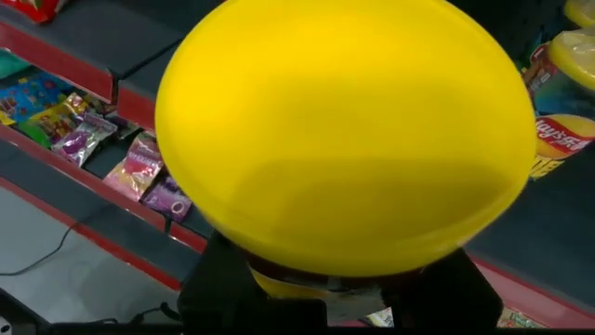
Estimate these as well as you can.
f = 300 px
Operator: Depth to the spot at (147, 261), please. [cm] Leave out the unit.
Robot: 102.2
Operator: The spot at (81, 298) nearer to the lens than the spot at (129, 189)?
Robot: No
Operator: Depth of the spot at (123, 317) from the viewer? [cm] Leave out the unit.
Robot: 102.2
Operator: How much depth separates the spot at (543, 60) from the spot at (103, 273)? [cm] Leave out the unit.
Robot: 84.5
Operator: What's the length of the vector from the spot at (103, 273) to the spot at (147, 261)? [cm] Leave out the unit.
Robot: 18.4
Operator: i need the depth for the spot at (23, 109)
[cm] Leave out the unit.
Robot: 82.0
Operator: What is the direct line distance between the spot at (81, 298) and the spot at (123, 317)? [cm] Leave out the unit.
Robot: 15.1
